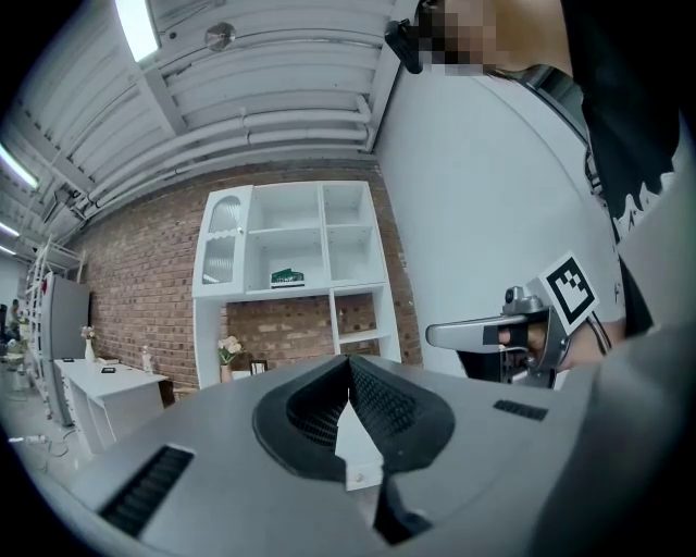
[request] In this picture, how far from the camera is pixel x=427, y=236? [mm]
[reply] 928 mm
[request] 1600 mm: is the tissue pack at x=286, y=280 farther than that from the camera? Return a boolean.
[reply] false
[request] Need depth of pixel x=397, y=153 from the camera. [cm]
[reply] 108.3 cm
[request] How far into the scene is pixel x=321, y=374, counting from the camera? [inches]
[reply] 3.3 in
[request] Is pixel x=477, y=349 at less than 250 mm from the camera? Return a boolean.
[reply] true
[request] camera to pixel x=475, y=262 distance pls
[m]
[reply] 0.615 m
